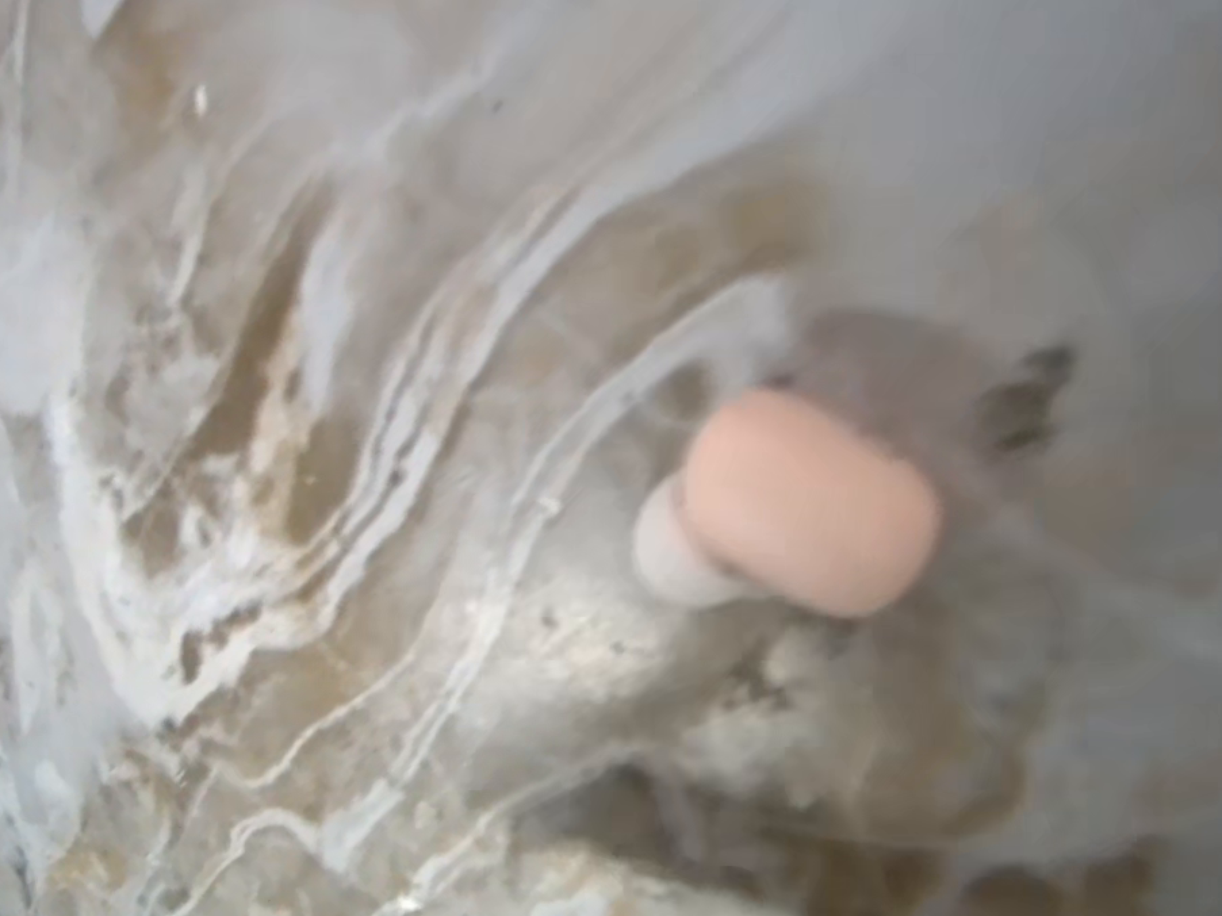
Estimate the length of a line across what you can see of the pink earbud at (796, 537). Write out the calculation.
Real size ≈ 2.1 cm
Opposite edges: (683, 460), (892, 603)
Apparent size = √((892 − 683)² + (603 − 460)²) = 253 px
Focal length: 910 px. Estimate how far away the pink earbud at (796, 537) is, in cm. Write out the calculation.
Depth = focal length × real size ÷ apparent size = 910 × 2.1 ÷ 253 = 7.6 cm
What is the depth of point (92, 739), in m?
0.164
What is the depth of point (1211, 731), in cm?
7.5
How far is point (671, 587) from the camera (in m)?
0.087
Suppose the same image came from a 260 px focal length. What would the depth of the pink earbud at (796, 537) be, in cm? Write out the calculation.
Depth = focal length × real size ÷ apparent size = 260 × 2.1 ÷ 253 = 2.2 cm
